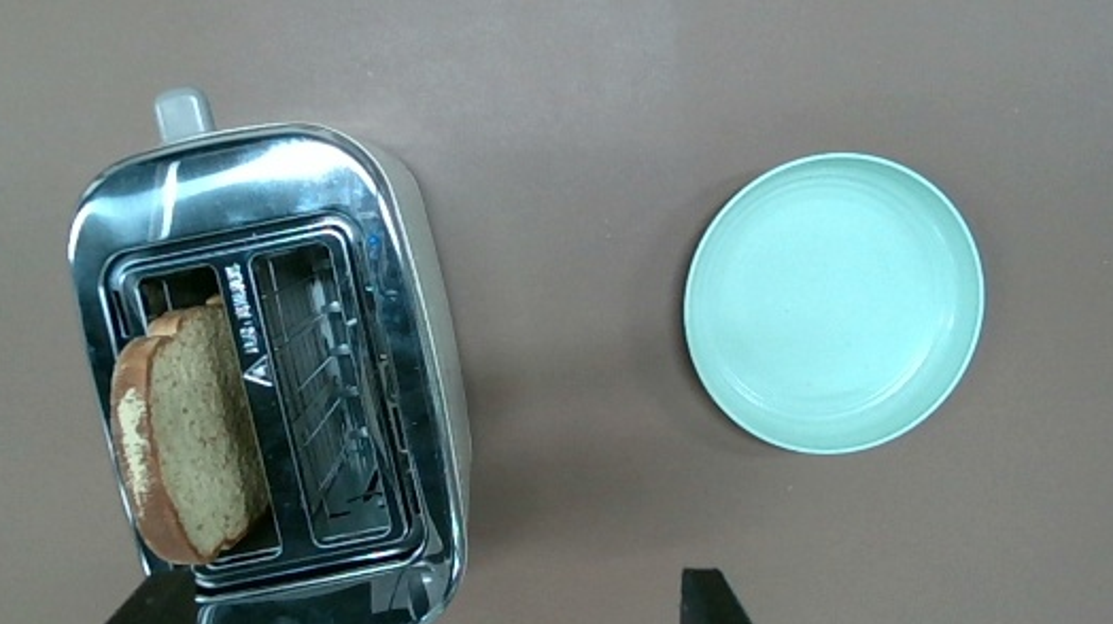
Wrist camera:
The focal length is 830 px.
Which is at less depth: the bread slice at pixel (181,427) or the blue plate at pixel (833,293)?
bread slice
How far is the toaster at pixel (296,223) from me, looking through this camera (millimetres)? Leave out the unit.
361
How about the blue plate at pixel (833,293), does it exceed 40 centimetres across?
No.
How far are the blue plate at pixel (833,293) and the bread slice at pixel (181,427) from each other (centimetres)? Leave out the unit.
41.7
